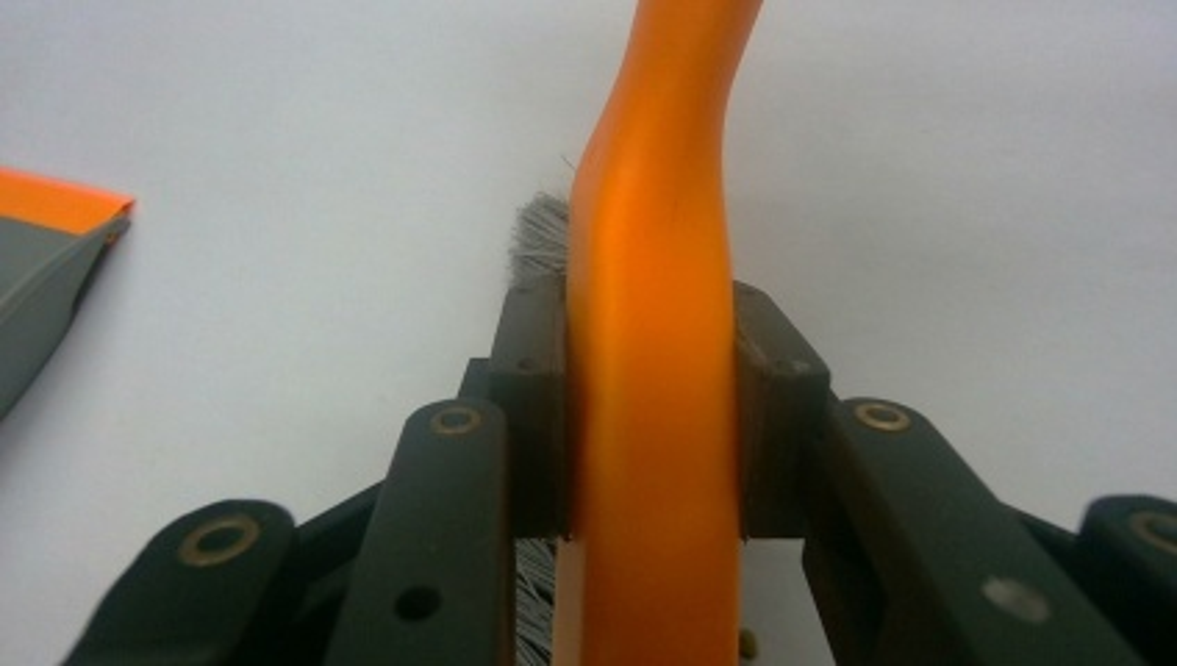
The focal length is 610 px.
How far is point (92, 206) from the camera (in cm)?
18.5
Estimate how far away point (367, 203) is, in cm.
16.6
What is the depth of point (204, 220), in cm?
17.8
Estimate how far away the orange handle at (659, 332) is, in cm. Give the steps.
Actual span ≈ 2.3 cm
Edges: (567, 329), (734, 335)
Apparent span = √((734 - 567)² + (335 - 329)²) = 167 px
Distance from the camera = focal length × actual span / apparent span = 610 × 2.3 / 167 = 8.4 cm
